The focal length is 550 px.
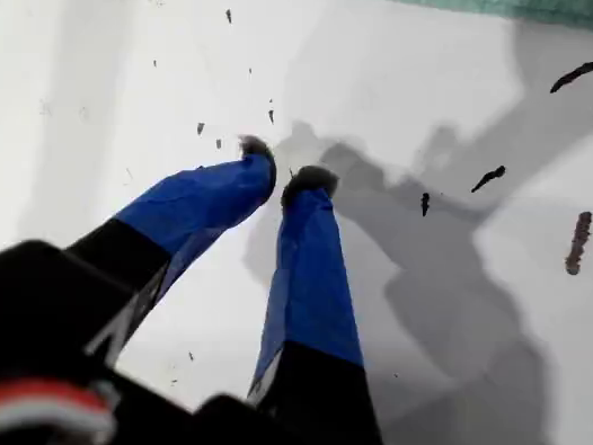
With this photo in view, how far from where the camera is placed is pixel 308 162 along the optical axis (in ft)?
0.616

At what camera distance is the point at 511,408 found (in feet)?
0.580

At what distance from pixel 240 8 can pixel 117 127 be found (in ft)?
0.242

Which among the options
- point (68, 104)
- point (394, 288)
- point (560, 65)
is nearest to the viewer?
point (560, 65)

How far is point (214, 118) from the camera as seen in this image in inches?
7.90

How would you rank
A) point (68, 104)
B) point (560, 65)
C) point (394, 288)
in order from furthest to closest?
point (68, 104) → point (394, 288) → point (560, 65)

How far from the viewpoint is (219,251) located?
0.219 metres

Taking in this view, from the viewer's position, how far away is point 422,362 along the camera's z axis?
18.8 cm

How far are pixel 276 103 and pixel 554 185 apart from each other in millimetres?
89

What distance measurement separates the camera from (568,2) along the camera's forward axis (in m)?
0.143

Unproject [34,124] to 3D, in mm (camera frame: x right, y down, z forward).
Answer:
(-115, -43, 244)

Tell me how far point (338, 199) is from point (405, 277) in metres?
0.034

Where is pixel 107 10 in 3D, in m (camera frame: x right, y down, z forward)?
(-0.071, -0.080, 0.211)

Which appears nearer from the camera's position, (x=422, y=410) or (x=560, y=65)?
(x=560, y=65)

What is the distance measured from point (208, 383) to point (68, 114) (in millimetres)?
131

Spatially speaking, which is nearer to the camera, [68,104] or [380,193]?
[380,193]

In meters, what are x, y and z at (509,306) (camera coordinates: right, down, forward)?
(0.064, 0.026, 0.169)

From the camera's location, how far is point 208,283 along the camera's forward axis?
8.96 inches

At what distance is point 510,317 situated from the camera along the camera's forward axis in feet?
0.555

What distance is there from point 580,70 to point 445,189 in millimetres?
46

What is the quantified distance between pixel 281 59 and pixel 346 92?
0.084 feet

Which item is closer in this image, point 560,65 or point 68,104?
point 560,65

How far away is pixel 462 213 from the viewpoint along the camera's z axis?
0.550 ft
